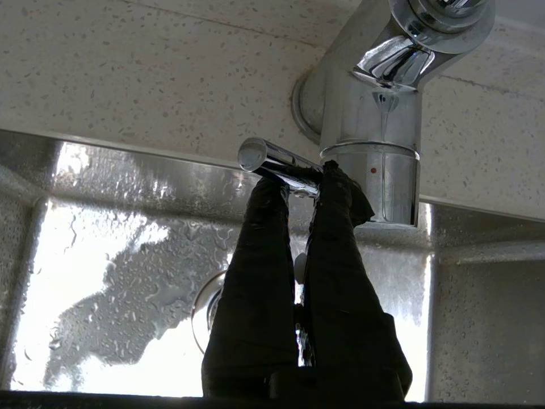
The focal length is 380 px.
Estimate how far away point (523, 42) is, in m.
0.22
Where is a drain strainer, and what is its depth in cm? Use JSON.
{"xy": [209, 294], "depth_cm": 41.1}
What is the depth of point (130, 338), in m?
0.39
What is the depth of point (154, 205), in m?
0.39
